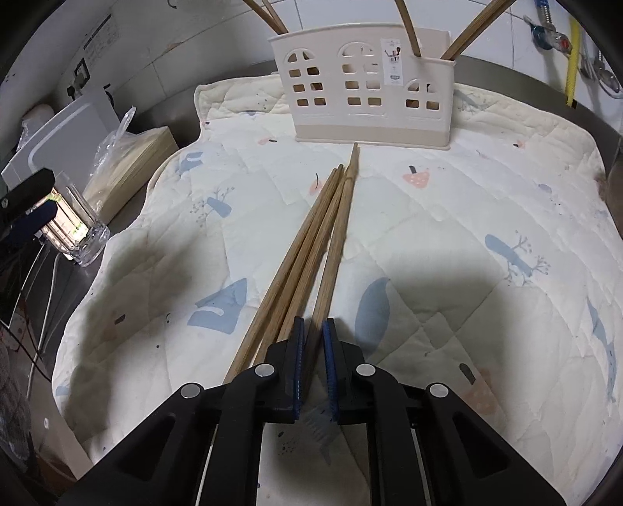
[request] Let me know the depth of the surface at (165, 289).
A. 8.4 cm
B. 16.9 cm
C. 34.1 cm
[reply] B
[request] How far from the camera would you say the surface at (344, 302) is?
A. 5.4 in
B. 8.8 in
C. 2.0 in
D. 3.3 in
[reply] A
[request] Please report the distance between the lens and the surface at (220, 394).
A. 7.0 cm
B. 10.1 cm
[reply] A
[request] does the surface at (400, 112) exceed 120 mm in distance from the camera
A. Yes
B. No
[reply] A
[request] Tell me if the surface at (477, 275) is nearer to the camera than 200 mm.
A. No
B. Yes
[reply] B
